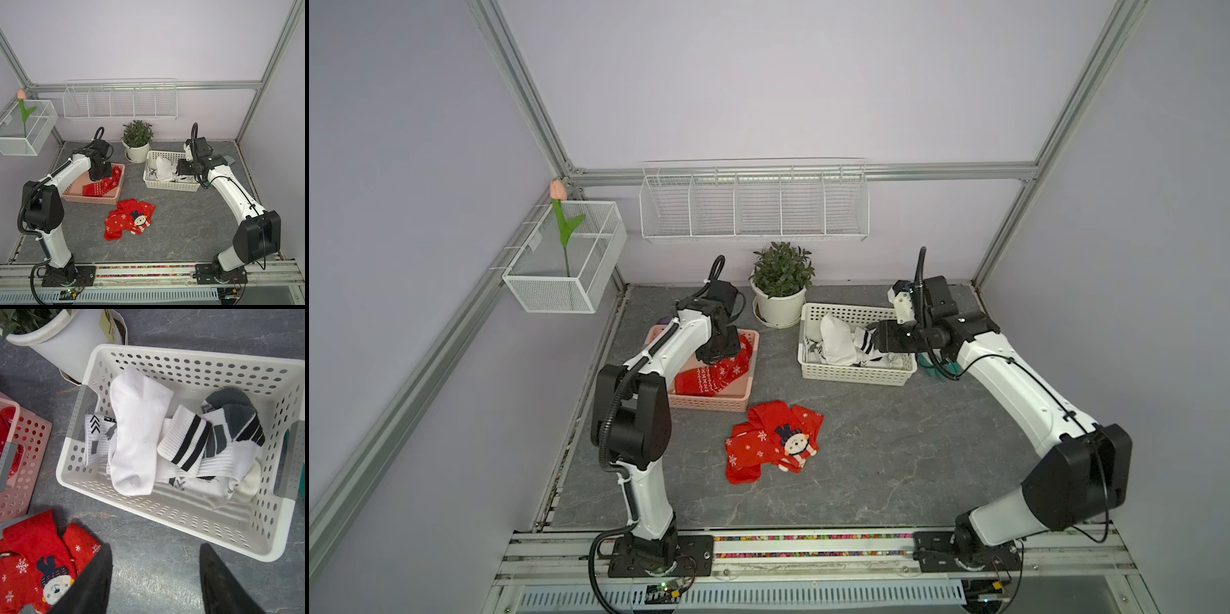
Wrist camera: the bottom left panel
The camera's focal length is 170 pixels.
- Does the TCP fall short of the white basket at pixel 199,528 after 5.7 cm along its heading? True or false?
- true
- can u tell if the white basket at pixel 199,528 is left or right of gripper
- right
